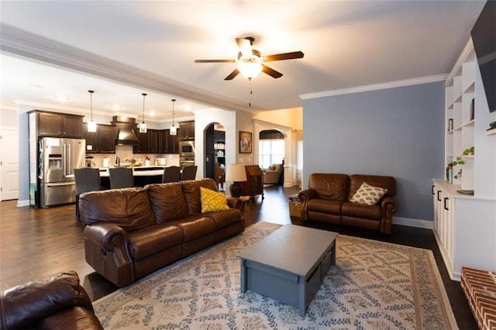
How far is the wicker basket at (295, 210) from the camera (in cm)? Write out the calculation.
Edge pixels: (295, 201), (295, 217)
Physical span ≈ 34.4 cm
Span in pixels = 217 - 201 = 16 px
Focal length ≈ 240 px
Depth = focal length · physical span / span in pixels = 240 · 34.4 / 16 = 516.0 cm
